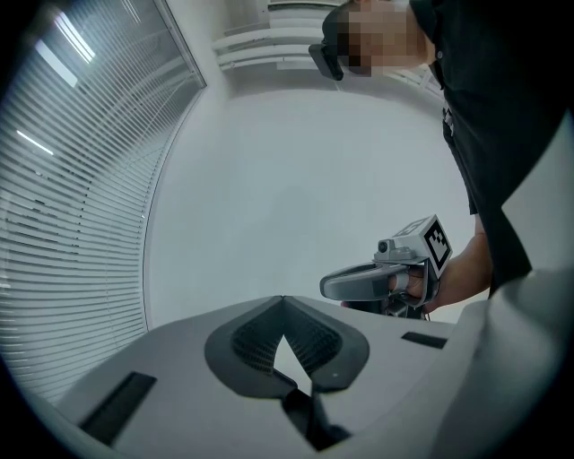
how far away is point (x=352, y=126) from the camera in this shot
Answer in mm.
781 mm
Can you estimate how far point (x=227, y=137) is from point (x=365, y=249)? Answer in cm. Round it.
107 cm
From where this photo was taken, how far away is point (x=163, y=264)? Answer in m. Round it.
0.50 m
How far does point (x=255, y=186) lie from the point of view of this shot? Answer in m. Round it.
0.70 m
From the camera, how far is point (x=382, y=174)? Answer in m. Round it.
0.71 m
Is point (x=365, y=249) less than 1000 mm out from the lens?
yes
